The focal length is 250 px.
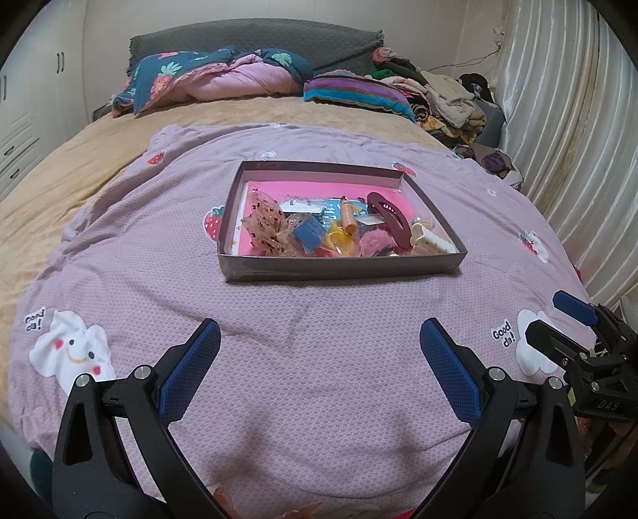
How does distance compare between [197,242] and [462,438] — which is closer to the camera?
[462,438]

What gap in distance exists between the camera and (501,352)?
0.22 m

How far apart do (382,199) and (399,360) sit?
23.8cm

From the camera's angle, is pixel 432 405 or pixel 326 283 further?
pixel 326 283

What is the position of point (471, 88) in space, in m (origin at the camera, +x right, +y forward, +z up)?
(1.324, 1.460, 1.441)

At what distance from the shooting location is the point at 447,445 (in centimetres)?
15.1

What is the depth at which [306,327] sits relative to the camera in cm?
22.3

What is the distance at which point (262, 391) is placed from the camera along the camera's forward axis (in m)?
0.17

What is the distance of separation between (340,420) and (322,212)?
0.26 meters

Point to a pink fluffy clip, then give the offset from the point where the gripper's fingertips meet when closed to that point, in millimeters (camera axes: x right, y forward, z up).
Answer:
(372, 244), offset (62, 148, 46)

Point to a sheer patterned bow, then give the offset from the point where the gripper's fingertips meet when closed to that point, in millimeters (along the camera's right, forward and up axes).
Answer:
(267,228), offset (-56, 137, 64)

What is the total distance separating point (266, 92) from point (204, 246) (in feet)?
3.90

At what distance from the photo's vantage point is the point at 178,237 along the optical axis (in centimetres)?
28.1

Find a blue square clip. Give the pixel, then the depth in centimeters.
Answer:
(307, 236), 26.5 centimeters

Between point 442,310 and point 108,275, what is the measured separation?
40.5 centimetres

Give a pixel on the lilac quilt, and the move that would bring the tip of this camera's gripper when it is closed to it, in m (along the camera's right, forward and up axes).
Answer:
[319, 359], offset (0.001, 0.072, -0.057)

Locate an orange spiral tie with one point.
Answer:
[348, 218]

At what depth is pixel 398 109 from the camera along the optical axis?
111.4cm

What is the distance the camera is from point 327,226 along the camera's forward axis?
335mm

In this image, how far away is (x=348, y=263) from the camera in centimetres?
25.3

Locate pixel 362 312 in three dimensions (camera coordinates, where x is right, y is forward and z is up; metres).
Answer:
(0.045, 0.244, -0.059)

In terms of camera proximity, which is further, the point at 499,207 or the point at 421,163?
the point at 421,163
